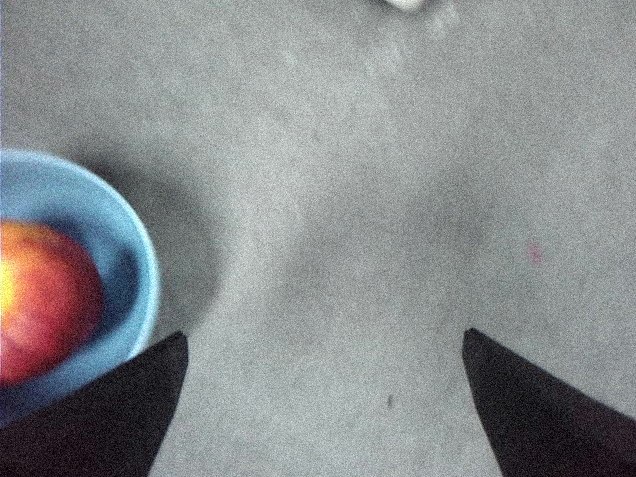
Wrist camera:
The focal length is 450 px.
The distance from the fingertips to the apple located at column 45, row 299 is twelve centimetres.
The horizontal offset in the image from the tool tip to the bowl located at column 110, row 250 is eleven centimetres to the left.
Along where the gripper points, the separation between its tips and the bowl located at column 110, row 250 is eleven centimetres.
